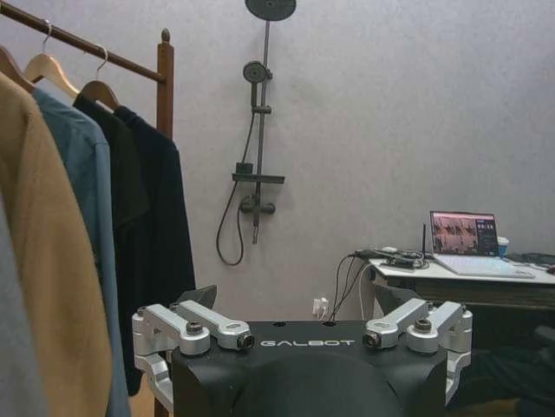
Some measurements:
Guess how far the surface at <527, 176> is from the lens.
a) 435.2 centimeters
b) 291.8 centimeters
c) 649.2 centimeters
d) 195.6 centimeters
d
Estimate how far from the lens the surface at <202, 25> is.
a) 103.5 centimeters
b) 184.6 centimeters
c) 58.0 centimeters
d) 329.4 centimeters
b
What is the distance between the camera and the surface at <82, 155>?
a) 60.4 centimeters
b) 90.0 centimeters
a
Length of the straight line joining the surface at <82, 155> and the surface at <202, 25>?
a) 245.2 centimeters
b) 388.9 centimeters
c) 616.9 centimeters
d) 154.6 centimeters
d
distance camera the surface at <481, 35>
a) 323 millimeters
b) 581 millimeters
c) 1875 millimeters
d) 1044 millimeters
c
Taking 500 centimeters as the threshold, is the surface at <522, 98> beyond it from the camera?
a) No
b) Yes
a
